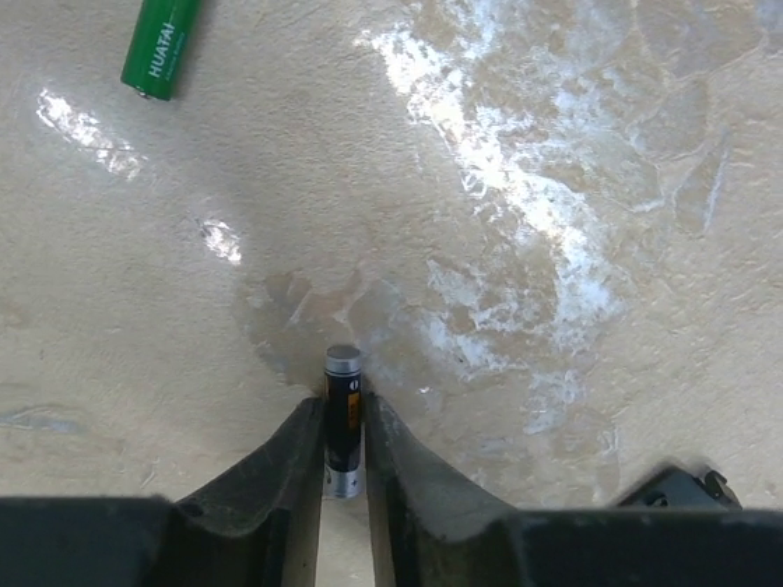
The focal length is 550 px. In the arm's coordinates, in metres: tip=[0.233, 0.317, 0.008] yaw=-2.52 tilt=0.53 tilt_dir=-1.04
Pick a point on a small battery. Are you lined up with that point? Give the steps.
Small battery: pixel (343, 417)
Going straight down, the gripper lands at: (341, 407)
Error right in the image ≈ -0.001 m
Error up in the image ≈ -0.001 m
Image right, in the arm's axes = (cos(yaw), sin(yaw)) = (cos(-2.52), sin(-2.52)) = (-0.813, -0.582)
Image up, in the arm's axes = (-sin(yaw), cos(yaw)) = (0.582, -0.813)
Move = error right · image right + error up · image up = -0.001 · (-0.813, -0.582) + (-0.001) · (0.582, -0.813) = (0.000, 0.001) m
Goal = tip + move = (0.233, 0.317) + (0.000, 0.001) = (0.233, 0.318) m
Distance to move = √(0.000² + 0.001²) = 0.001 m
Lined up (within 0.02 m)? 0.001 < 0.02, so yes
